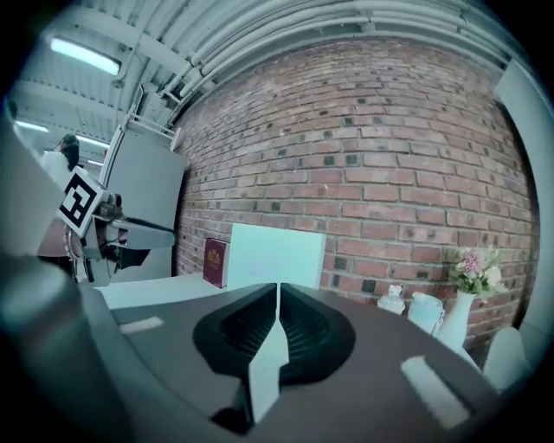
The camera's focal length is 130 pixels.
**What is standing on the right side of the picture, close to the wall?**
A white vase of flowers

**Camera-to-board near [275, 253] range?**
Around 27.5 cm

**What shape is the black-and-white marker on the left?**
Square

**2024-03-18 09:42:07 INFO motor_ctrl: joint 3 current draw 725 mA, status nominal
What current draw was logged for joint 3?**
725 mA

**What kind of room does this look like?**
It looks like an industrial-style room with a brick wall and exposed pipes along the ceiling.

